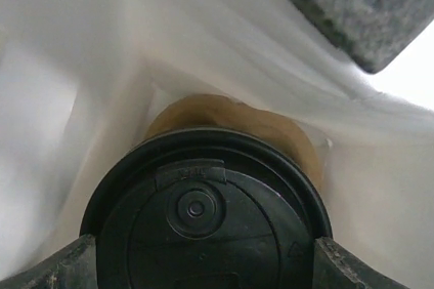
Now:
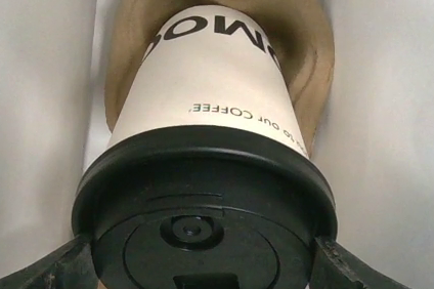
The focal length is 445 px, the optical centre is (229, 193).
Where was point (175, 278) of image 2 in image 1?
moved
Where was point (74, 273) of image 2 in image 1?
on the gripper
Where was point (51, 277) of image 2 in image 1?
on the gripper
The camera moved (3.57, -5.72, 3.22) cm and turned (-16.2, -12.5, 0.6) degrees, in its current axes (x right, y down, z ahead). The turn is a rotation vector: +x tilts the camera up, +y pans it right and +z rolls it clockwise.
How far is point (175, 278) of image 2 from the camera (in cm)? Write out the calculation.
Same point in image 1: it moved, so can't triangulate
Estimated depth ≈ 14.7 cm
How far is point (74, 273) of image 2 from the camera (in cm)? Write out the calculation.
Same point in image 1: it moves with the camera, so can't triangulate
Estimated depth ≈ 12.0 cm
